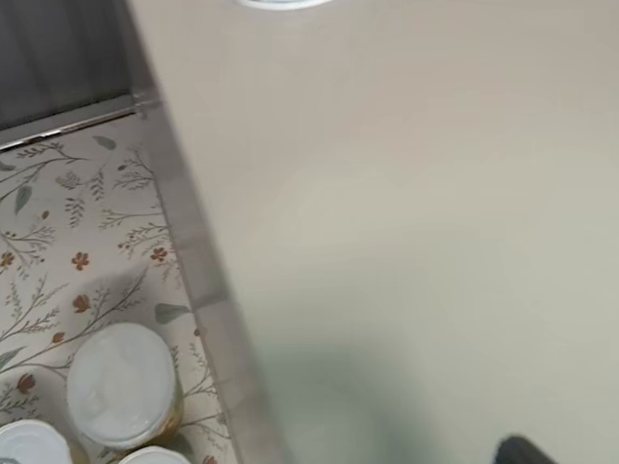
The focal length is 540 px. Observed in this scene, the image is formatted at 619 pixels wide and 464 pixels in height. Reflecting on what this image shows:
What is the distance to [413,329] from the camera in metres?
0.134

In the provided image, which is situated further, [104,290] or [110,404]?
[104,290]

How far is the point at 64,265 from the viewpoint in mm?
492

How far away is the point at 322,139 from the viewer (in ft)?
0.505

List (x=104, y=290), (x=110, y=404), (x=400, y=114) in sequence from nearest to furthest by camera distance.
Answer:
(x=400, y=114)
(x=110, y=404)
(x=104, y=290)

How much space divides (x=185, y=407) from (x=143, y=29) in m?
0.354

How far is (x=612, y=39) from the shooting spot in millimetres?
182

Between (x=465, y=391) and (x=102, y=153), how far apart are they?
49.9 centimetres

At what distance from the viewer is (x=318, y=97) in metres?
0.160

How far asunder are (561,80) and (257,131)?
0.093 metres

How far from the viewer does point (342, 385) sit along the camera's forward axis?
4.99 inches

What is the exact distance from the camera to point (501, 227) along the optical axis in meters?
0.148

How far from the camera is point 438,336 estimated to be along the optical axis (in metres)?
0.134

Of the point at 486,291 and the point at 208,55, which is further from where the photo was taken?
the point at 208,55

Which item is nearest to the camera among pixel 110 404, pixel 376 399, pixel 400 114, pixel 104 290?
pixel 376 399

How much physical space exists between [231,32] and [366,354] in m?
0.100

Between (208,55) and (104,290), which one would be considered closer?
(208,55)

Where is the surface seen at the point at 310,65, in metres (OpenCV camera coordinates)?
(0.000, -0.048, 0.165)

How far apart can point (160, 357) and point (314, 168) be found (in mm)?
277

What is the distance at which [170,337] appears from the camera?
0.479 meters

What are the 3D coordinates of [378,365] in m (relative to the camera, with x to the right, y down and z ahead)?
(0.014, 0.027, 0.130)

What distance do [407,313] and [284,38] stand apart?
87mm

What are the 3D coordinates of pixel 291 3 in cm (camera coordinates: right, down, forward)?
(-0.6, -7.0, 17.3)
